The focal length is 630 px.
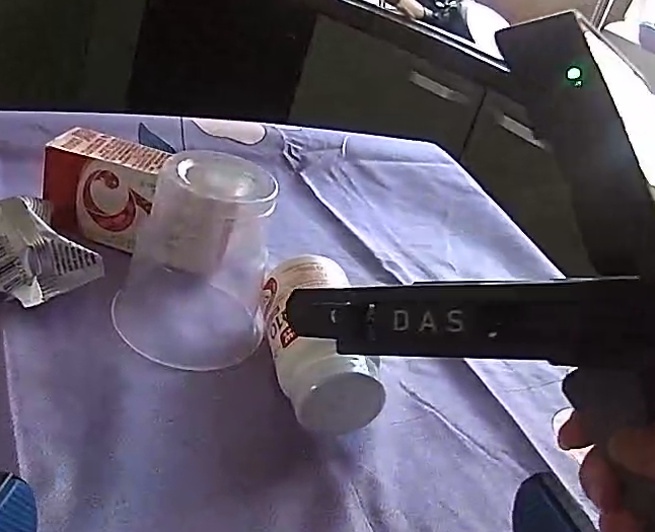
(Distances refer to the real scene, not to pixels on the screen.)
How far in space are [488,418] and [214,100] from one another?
1.266 meters

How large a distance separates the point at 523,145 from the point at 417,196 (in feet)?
1.709

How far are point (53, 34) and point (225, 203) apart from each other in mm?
1722

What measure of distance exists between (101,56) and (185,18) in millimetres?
419

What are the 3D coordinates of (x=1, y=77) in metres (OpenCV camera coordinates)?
(-0.940, -0.574, 1.598)

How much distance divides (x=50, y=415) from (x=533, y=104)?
21.1 centimetres

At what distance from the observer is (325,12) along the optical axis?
1.171 meters

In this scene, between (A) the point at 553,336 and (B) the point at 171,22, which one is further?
(B) the point at 171,22

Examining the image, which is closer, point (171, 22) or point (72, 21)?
point (171, 22)

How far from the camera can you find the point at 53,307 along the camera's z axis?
0.284m

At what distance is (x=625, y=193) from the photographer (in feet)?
0.508

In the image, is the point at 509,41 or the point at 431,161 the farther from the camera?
the point at 431,161

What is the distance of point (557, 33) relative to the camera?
16.7 centimetres

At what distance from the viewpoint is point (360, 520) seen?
0.776 ft

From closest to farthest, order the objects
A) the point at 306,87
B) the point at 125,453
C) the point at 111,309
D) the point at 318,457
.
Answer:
the point at 125,453 < the point at 318,457 < the point at 111,309 < the point at 306,87

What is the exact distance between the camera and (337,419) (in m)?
0.262

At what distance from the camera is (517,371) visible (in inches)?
14.48

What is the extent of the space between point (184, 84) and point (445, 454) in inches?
54.92

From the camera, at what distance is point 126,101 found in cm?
167.8

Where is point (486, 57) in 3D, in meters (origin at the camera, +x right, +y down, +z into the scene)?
(0.279, -0.365, 1.024)

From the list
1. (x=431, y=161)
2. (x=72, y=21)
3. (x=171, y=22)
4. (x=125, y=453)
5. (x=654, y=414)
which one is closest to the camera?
(x=654, y=414)

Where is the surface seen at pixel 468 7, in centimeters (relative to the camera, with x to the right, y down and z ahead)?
(30.0, -53.8, 119.9)

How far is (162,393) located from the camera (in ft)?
0.858
